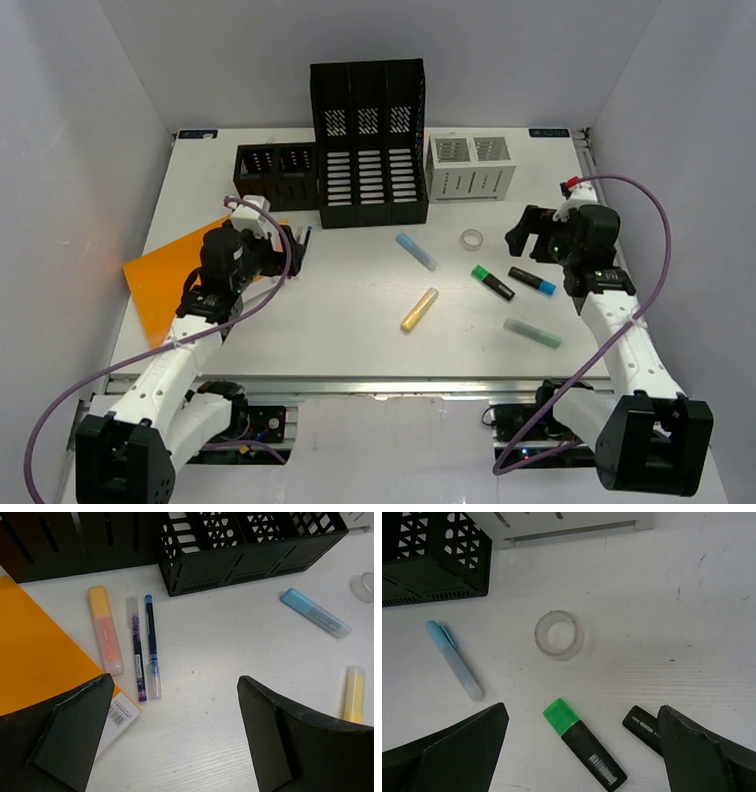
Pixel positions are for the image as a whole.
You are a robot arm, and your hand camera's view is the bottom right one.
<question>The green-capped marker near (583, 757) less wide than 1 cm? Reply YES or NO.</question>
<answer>NO</answer>
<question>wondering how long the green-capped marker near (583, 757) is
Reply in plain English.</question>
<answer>Roughly 10.4 cm.</answer>
